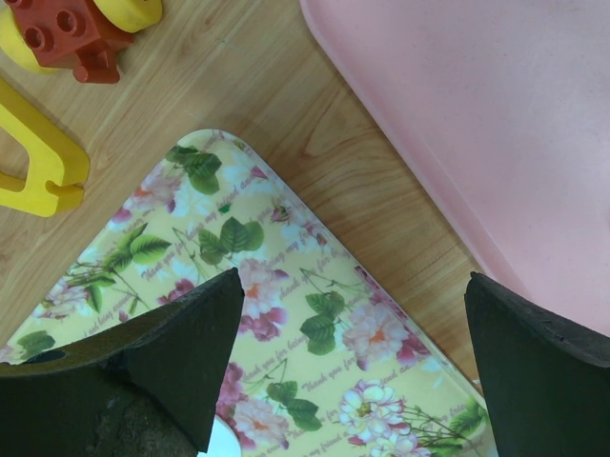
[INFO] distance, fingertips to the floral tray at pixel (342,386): 9.0 cm
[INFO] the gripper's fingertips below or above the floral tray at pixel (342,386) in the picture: above
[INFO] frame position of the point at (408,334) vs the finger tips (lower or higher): lower
